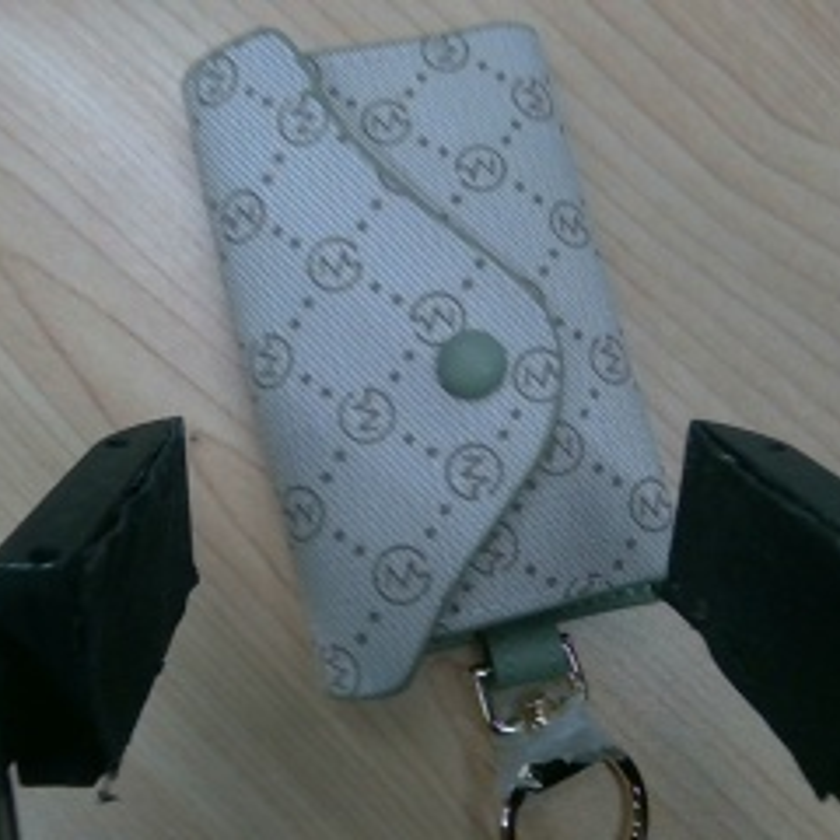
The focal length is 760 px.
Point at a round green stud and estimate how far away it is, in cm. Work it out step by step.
Pixel: (470, 365)
Edge pixels: (446, 390), (495, 340)
Span in pixels = sqrt((495 - 446)^2 + (390 - 340)^2) = 70 px
Physical span: about 1.0 cm
Depth = focal length * physical span / span in pixels = 760 * 1.0 / 70 = 10.9 cm
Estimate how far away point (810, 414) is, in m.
0.146
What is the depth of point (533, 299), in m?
0.115
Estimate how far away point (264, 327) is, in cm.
11.9
